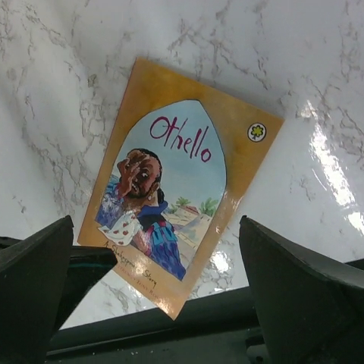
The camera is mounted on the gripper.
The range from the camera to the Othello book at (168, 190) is 0.258 m.
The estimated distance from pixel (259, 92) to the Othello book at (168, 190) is 0.107 m.
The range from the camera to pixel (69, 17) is 0.254 m.
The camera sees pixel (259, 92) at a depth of 0.226 m.
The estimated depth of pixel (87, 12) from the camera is 0.248 m.
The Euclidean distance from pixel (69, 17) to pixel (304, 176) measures 0.239 m.
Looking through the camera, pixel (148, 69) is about 0.244 m away.
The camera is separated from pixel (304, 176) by 0.232 m.
